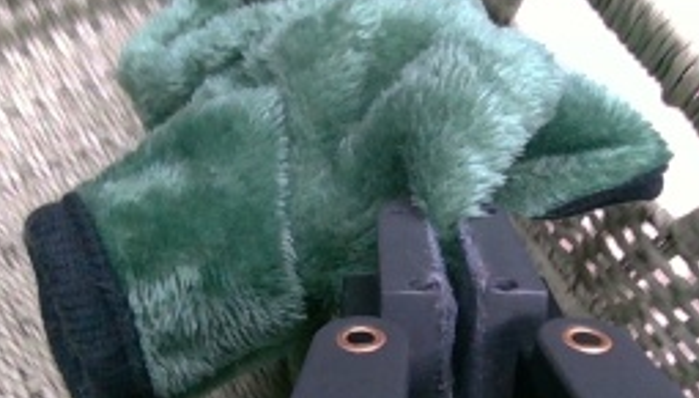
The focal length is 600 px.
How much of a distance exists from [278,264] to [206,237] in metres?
0.015

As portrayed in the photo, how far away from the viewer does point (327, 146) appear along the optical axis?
0.400ft

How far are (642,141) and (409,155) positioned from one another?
0.056 metres

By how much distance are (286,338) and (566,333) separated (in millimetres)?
68

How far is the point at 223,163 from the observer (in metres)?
0.125

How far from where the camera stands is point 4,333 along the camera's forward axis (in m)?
0.204

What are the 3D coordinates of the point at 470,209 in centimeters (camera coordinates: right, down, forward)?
(2.0, 0.2, 9.9)

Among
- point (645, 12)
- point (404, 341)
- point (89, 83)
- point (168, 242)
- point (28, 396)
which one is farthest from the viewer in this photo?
point (89, 83)

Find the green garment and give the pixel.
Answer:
[352, 135]

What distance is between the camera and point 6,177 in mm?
224

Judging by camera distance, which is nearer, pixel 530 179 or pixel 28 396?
pixel 530 179

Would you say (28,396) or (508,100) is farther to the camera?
(28,396)

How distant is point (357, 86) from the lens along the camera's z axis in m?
0.120

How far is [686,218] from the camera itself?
162 millimetres

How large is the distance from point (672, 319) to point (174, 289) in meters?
0.156

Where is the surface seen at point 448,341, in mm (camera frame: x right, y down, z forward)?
(14, 20, 82)

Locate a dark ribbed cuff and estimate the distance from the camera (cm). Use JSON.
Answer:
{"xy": [83, 317], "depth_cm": 11.1}

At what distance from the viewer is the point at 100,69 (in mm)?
244

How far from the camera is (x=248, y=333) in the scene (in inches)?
4.75
